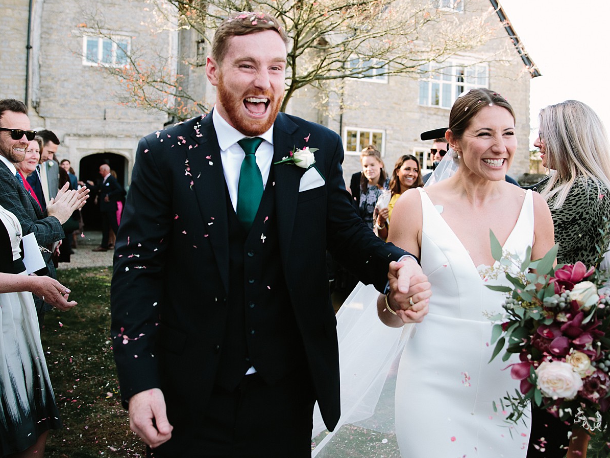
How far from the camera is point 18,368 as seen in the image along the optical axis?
10.1 ft

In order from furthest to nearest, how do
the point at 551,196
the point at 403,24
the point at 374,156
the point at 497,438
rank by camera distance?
the point at 403,24
the point at 374,156
the point at 551,196
the point at 497,438

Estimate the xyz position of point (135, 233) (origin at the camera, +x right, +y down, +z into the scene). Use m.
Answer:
(-0.63, 0.02, 2.08)

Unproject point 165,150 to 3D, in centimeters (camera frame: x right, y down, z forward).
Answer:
(-54, -30, 217)

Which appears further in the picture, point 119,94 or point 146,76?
point 119,94

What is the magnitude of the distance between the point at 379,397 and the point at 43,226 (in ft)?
8.21

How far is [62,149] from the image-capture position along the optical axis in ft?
57.4

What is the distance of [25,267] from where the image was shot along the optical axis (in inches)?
130

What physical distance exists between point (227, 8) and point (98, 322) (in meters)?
5.23

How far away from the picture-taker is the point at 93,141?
17.8 metres

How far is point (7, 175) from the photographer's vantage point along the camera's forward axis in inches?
139

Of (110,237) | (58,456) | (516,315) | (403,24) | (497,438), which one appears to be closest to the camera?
(516,315)

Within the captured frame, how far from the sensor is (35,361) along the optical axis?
10.5 ft

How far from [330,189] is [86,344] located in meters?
5.70

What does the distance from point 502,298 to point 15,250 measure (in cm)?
263

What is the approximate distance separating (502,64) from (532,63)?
178 cm

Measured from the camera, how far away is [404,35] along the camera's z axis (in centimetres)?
972

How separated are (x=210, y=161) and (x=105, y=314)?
687 cm

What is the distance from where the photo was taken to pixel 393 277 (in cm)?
218

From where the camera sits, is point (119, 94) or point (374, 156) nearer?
point (374, 156)

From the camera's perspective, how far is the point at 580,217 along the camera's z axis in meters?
3.16

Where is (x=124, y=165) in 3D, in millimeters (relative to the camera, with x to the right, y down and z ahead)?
(-6766, -2391, 21099)

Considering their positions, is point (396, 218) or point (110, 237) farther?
point (110, 237)
